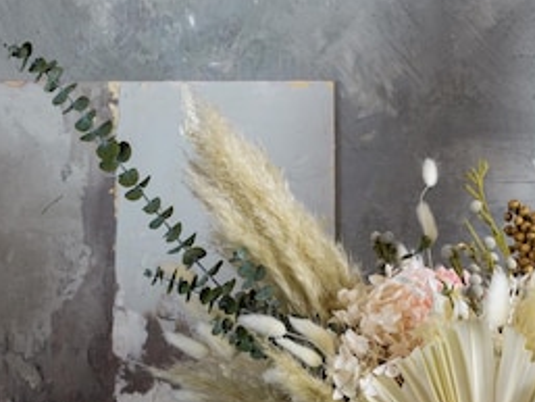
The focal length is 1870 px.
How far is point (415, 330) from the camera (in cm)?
125.1
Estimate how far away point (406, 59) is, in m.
1.54
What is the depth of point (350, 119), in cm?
153.9
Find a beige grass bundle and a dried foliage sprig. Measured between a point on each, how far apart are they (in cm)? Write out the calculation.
Beige grass bundle: at (263, 217), depth: about 130.8 cm
Dried foliage sprig: at (159, 213), depth: about 139.7 cm
Offset across the image: about 8.4 cm
Depth offset = 139.7 - 130.8 = 8.9 cm
Distance = sqrt(offset across the image^2 + depth offset^2) = sqrt(8.4^2 + 8.9^2) = 12.2 cm
